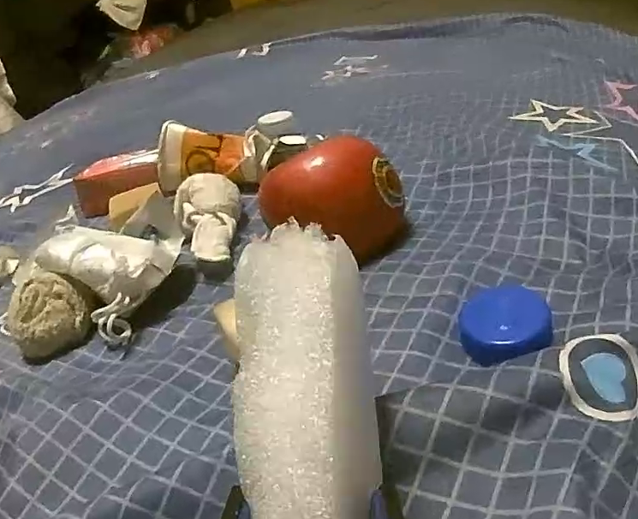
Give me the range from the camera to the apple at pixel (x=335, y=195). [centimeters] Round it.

Depth: 27 cm.

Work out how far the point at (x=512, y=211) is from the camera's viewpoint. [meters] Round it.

Roughly 0.29 m from the viewpoint.

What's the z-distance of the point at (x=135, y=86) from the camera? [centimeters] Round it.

105 cm.

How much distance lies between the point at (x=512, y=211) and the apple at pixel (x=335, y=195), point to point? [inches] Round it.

Straight line: 4 in.

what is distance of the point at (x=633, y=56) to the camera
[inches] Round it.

Roughly 22 in.

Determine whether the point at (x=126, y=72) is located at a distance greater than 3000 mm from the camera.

no

